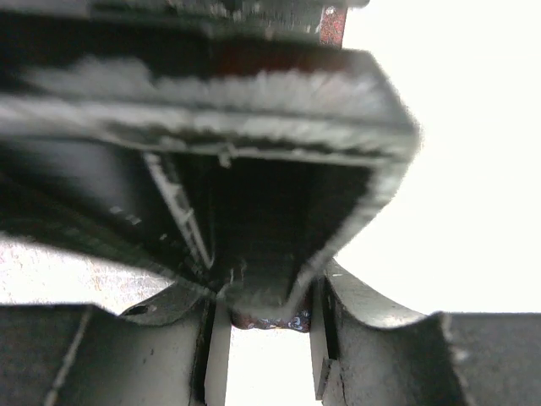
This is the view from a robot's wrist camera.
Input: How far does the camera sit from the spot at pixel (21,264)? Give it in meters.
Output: Approximately 0.160 m.
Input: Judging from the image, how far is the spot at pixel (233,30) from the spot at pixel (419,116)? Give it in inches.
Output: Somewhere around 4.7 in.
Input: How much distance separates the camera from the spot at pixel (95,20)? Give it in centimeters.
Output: Approximately 3.8 cm.
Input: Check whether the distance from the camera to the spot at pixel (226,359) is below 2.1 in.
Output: no
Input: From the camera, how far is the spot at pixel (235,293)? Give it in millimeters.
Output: Depth: 84 mm.
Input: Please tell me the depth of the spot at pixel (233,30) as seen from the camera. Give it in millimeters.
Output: Depth: 41 mm.
